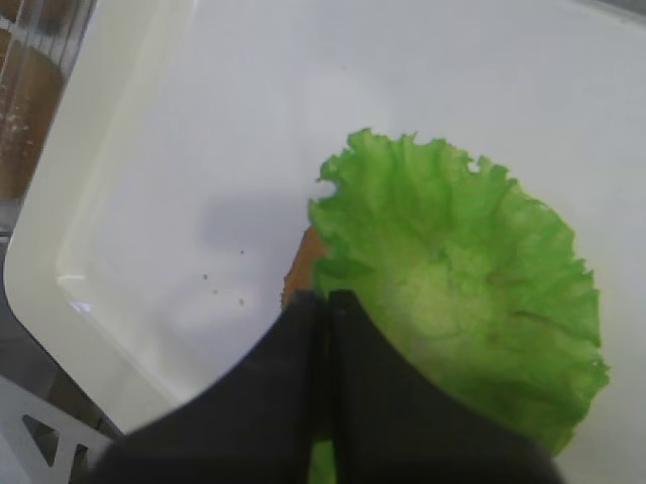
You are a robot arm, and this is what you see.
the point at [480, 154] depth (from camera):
178 millimetres.
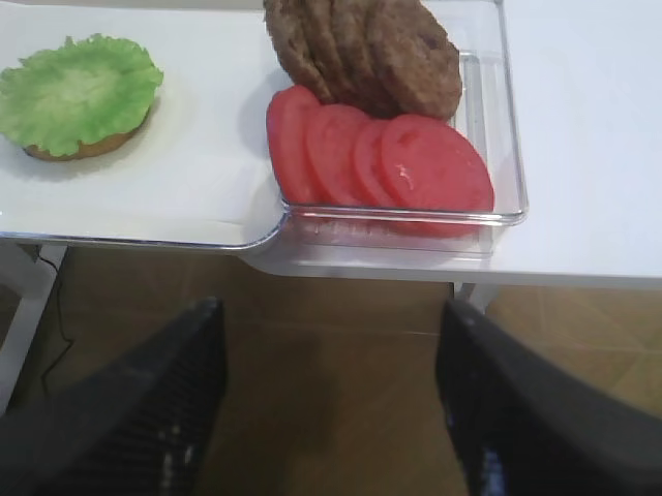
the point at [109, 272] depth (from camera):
1250 millimetres.
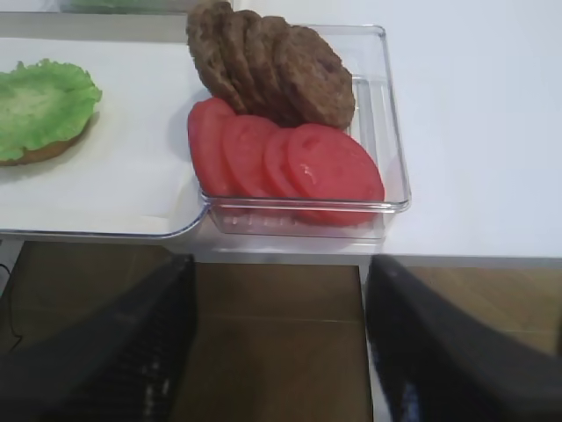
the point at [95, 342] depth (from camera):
72 millimetres.
